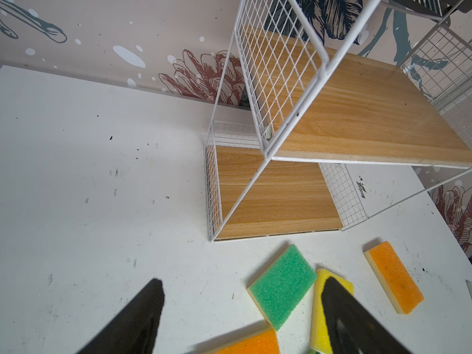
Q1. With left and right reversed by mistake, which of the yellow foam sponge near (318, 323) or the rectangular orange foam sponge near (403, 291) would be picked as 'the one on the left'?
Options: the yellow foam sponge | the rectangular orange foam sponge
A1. the rectangular orange foam sponge

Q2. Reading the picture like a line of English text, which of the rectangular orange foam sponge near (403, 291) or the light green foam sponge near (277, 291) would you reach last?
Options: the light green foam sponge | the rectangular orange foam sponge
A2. the rectangular orange foam sponge

